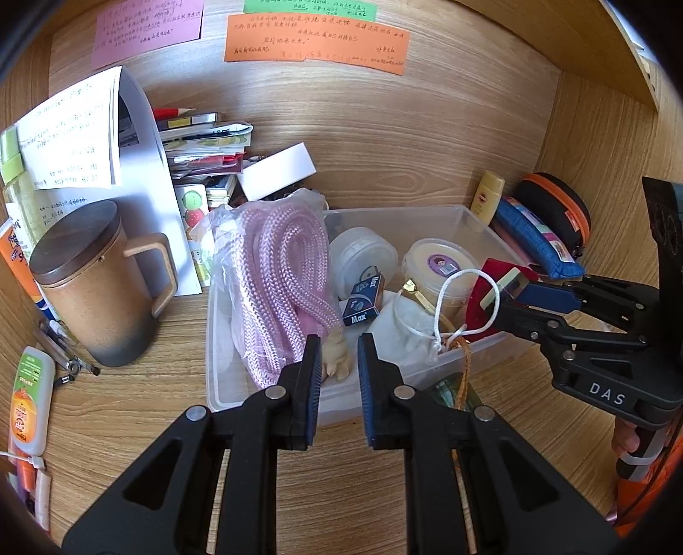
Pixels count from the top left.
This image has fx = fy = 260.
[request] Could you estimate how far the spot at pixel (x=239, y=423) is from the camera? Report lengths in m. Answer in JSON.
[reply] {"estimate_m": 0.059}
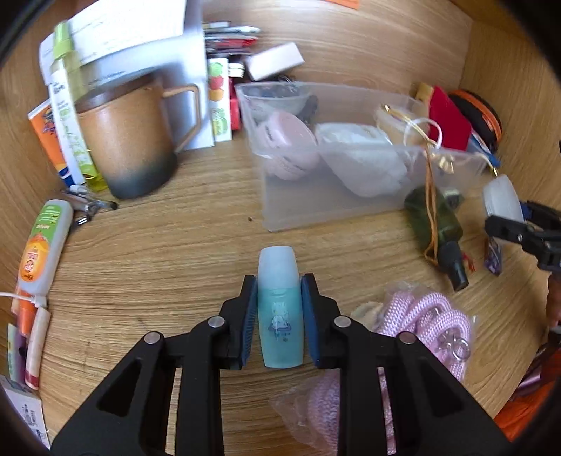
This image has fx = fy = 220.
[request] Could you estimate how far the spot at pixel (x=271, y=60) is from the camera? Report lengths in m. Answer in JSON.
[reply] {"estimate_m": 0.213}
